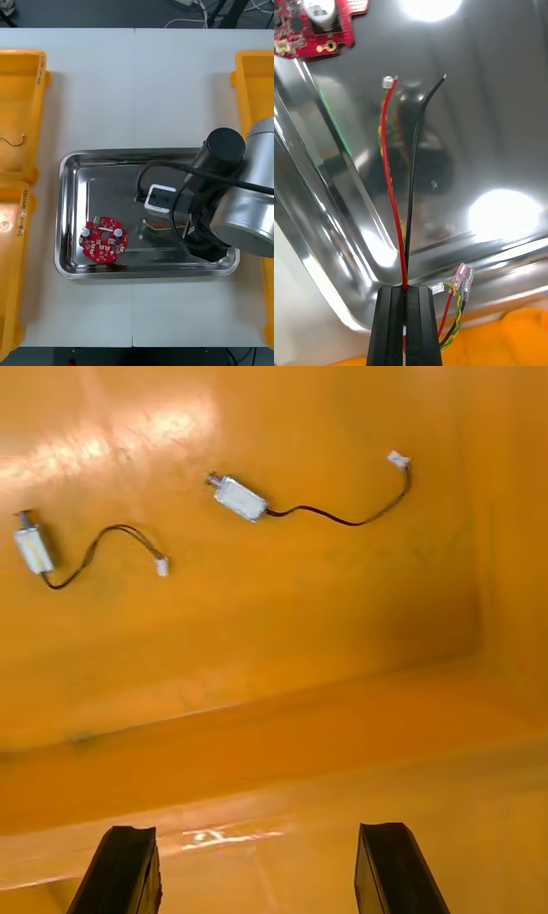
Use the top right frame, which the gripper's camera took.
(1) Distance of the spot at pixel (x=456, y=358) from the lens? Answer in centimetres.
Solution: 19.0
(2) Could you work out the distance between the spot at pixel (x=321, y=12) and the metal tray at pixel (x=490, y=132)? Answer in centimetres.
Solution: 12.6
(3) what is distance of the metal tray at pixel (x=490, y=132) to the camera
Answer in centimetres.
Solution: 15.7
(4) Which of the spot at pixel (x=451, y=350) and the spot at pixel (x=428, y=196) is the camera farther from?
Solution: spot at pixel (x=451, y=350)
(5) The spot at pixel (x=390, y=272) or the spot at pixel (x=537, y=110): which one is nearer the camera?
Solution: spot at pixel (x=537, y=110)
